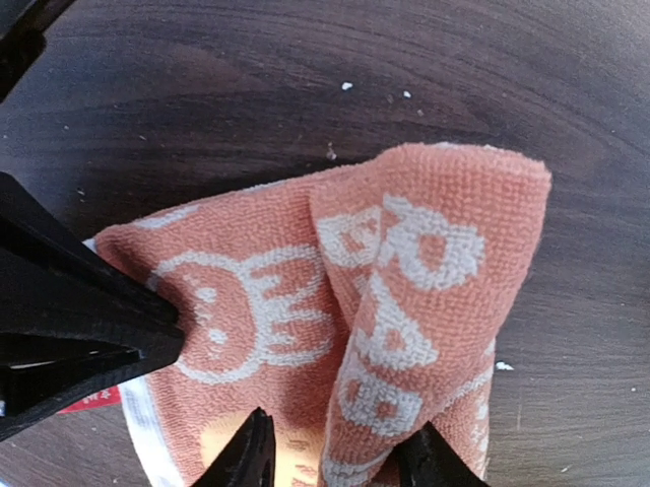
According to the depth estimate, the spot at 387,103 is 11.3 centimeters from the camera.
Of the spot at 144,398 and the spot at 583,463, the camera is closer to the spot at 144,398.
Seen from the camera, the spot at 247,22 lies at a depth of 11.0 centimeters.
